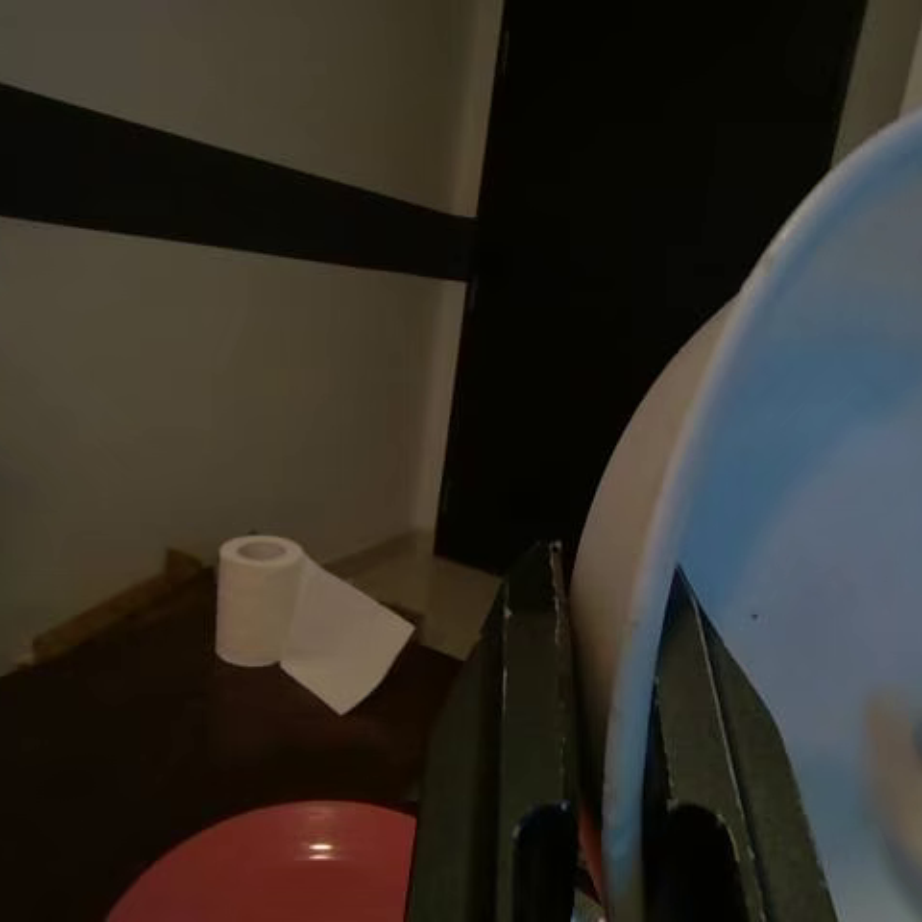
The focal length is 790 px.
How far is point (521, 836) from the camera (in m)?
0.063
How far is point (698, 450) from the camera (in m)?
0.071
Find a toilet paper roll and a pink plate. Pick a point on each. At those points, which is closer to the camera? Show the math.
Toilet paper roll: pixel (264, 567), depth ~ 66.1 cm
Pink plate: pixel (314, 859), depth ~ 46.4 cm
Compare the depths: 46.4 < 66.1
Closer to the camera: pink plate
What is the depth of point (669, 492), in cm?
7.2
